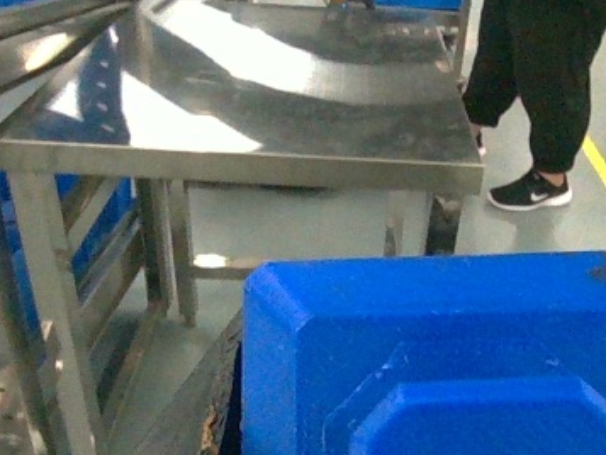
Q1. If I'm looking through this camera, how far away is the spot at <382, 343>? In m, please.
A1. 0.066

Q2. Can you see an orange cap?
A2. no

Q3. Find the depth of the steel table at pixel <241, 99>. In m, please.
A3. 0.887

